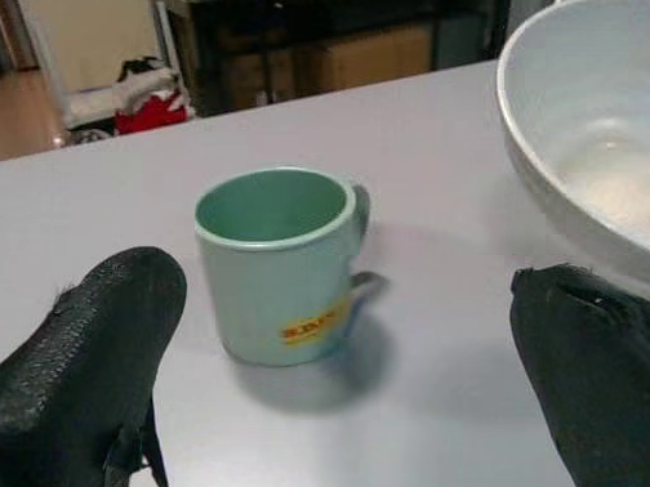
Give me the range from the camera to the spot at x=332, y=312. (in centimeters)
Around 26.2 centimeters
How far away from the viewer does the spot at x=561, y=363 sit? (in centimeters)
Around 8.4 centimeters
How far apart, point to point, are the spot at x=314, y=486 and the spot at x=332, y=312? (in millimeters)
Around 80 millimeters
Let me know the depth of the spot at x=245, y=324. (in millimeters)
Around 255 millimeters
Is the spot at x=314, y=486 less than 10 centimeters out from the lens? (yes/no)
No
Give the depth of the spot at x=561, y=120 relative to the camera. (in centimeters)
Around 25.2 centimeters
